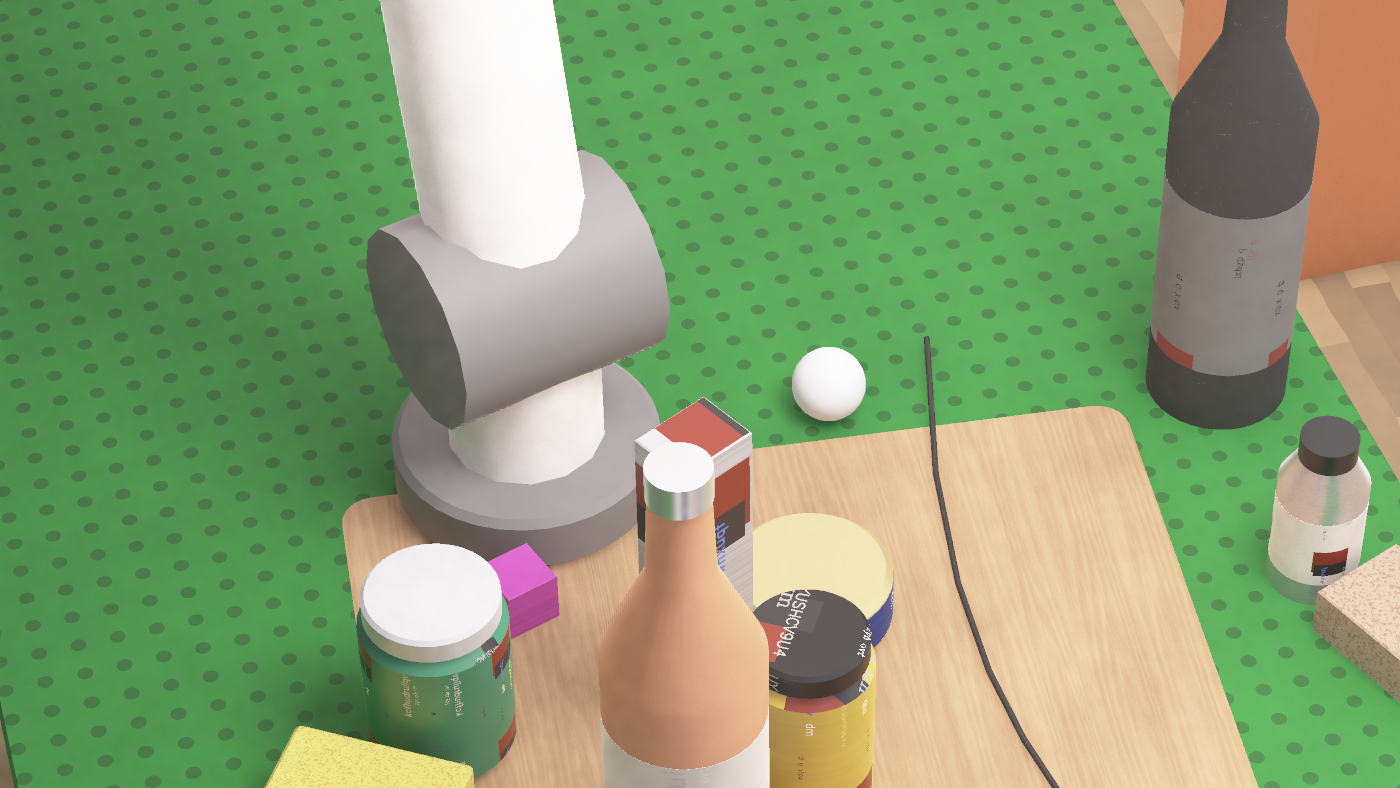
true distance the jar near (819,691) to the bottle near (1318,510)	0.30 m
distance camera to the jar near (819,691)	1.78 m
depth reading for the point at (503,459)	1.98 m
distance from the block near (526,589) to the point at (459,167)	0.22 m
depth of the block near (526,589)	1.95 m
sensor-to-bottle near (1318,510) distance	1.93 m
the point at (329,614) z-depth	1.98 m
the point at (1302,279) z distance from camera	3.31 m
